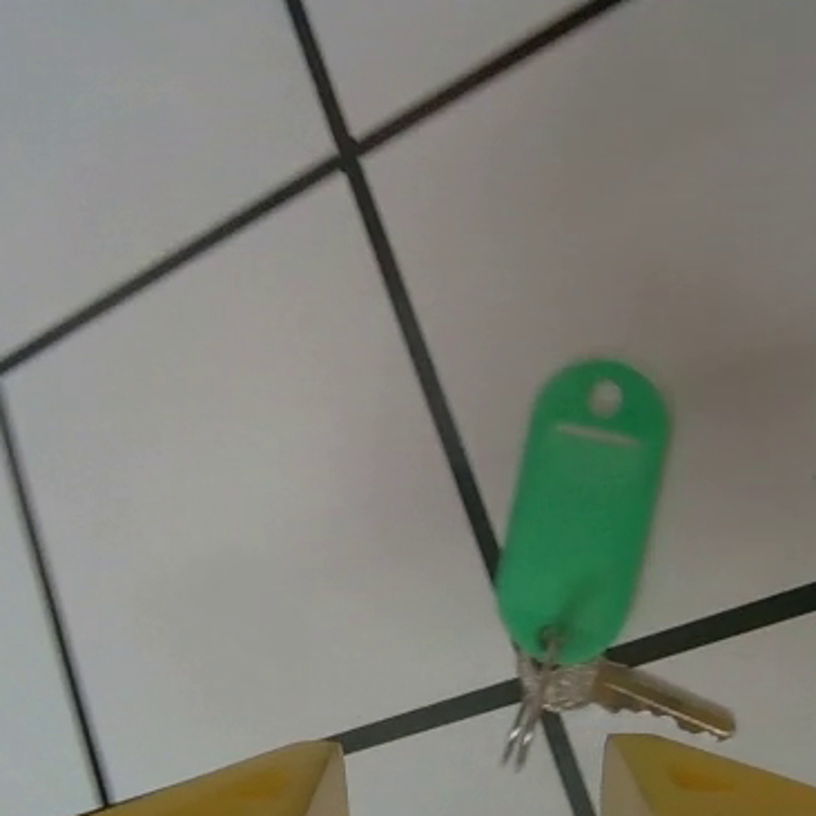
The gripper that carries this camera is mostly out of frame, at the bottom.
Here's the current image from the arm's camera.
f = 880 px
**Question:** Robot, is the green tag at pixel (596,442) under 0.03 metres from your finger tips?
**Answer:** No

